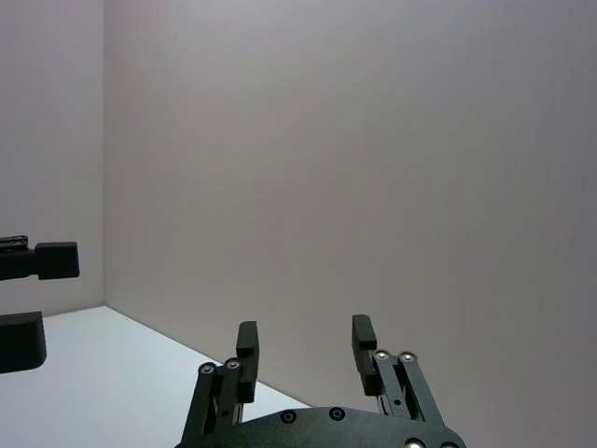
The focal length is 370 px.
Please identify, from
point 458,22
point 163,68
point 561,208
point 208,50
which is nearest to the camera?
point 561,208

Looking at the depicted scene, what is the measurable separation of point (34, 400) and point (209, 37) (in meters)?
0.579

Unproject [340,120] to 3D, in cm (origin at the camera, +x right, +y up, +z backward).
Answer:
(5.6, 12.9, -45.8)

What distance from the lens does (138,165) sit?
0.745 metres

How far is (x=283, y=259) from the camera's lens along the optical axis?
53.6cm

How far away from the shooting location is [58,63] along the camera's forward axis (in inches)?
26.47

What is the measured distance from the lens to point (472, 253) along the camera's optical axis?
375 millimetres

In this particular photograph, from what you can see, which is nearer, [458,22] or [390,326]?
[458,22]

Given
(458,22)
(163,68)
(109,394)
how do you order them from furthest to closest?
1. (163,68)
2. (109,394)
3. (458,22)

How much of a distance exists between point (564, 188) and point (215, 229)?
1.568 ft

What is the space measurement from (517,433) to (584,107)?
1.021 feet

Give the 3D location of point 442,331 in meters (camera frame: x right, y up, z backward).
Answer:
(0.160, -0.117, -0.399)

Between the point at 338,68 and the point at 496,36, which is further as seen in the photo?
the point at 338,68

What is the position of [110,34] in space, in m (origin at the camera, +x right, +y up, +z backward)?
(-0.375, 0.385, -0.735)

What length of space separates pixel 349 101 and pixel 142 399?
0.486 meters

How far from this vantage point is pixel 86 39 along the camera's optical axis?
699 mm

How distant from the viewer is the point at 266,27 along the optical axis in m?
0.506

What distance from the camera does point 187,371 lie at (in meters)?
0.580

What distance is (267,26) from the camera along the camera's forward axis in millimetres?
505

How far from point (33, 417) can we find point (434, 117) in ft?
1.975

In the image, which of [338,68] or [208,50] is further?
[208,50]

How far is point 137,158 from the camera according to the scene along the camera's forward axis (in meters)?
0.744

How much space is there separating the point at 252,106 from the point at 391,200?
0.831ft
